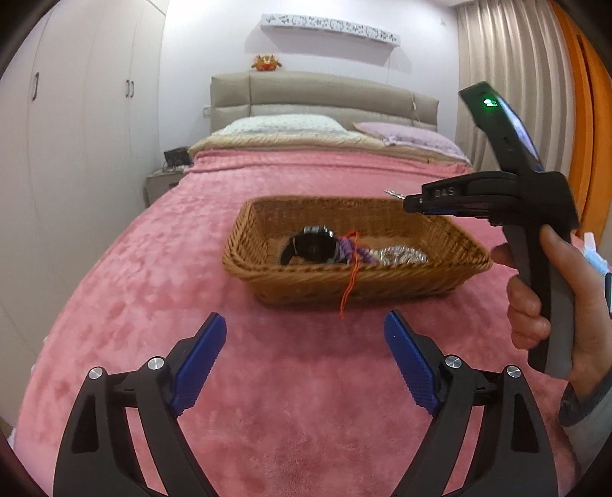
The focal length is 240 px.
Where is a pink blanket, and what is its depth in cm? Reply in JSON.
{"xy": [305, 406], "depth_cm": 14.0}
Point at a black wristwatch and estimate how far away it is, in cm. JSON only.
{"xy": [315, 244], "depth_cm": 25.2}
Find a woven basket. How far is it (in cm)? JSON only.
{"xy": [266, 221], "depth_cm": 33.3}
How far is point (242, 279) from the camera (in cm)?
18.2
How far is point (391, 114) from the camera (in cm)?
157.6
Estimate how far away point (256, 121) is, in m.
1.088
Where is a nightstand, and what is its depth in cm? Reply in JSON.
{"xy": [162, 180], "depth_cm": 138.2}
